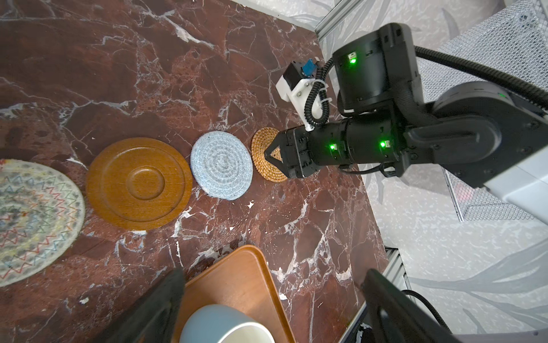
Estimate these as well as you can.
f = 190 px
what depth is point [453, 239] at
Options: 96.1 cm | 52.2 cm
52.2 cm
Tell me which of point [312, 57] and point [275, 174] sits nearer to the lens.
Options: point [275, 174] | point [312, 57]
point [275, 174]
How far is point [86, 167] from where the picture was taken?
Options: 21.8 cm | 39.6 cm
21.8 cm
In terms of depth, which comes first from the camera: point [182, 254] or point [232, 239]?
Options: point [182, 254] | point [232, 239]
point [182, 254]
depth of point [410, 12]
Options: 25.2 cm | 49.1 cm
49.1 cm
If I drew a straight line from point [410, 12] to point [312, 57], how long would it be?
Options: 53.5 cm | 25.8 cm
25.8 cm
